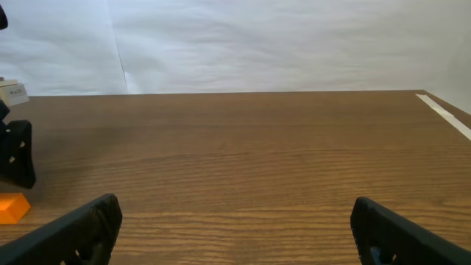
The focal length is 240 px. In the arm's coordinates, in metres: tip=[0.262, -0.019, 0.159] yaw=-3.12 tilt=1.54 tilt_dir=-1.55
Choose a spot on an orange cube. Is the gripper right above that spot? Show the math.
Orange cube: pixel (13, 207)
Where the gripper would land: below the image
Gap right in the image ≈ -0.271 m
Gap up in the image ≈ 0.131 m
Image right, in the arm's axes = (cos(yaw), sin(yaw)) = (cos(-3.12), sin(-3.12)) = (-1.000, -0.022)
Image up, in the arm's axes = (-sin(yaw), cos(yaw)) = (0.022, -1.000)
Move = gap right × image right + gap up × image up = -0.271 × (-1.000, -0.022) + 0.131 × (0.022, -1.000) = (0.274, -0.125) m
Goal = tip + move = (0.262, -0.019) + (0.274, -0.125) = (0.536, -0.144) m
Length of the move = √(0.274² + (-0.125)²) = 0.301 m
Lined up (within 0.02 m)? 0.301 ≥ 0.02, so no
